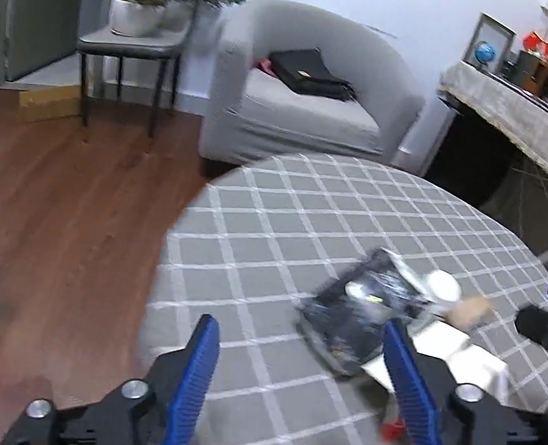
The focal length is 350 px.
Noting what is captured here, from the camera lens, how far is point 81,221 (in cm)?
93.6

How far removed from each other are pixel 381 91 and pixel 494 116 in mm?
503

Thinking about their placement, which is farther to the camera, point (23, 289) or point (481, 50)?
point (481, 50)

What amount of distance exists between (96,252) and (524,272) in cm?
96.3

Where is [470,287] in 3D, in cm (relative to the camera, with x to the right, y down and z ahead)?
(19.7, 6.5, 30.3)

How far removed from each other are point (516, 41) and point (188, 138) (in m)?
1.783

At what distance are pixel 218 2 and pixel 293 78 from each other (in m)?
0.496

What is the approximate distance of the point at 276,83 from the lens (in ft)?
4.004

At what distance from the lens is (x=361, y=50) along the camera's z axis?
4.200 ft

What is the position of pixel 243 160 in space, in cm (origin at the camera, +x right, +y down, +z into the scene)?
(-10.5, -21.1, 117.0)

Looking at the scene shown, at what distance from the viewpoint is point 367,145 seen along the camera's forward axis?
1134 mm

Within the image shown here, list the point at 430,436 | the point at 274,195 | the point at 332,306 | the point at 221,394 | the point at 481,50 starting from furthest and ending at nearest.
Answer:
the point at 481,50
the point at 274,195
the point at 332,306
the point at 221,394
the point at 430,436

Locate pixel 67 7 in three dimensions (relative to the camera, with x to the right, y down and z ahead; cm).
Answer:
(-158.1, -161.6, 187.2)

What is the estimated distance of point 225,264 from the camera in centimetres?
25.0

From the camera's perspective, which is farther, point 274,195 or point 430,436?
point 274,195

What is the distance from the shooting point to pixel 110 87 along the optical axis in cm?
160.0

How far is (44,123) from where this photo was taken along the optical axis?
1.316 meters

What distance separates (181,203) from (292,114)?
1.518 feet

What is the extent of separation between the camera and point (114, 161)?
1.216 m

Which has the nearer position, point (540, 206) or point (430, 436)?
point (430, 436)

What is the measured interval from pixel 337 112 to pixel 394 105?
0.645 ft

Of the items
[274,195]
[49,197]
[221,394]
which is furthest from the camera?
[49,197]

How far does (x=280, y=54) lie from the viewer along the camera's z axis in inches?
52.02
